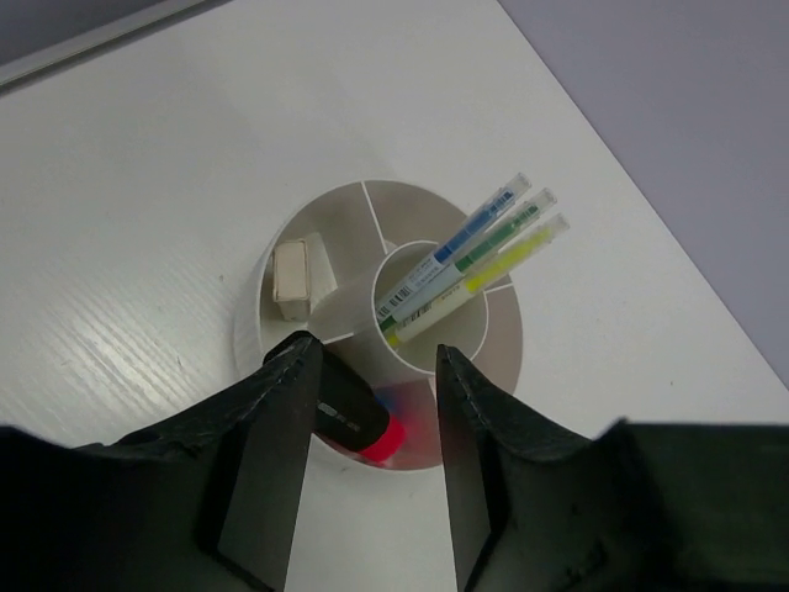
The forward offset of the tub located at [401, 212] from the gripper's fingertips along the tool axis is 6 inches.
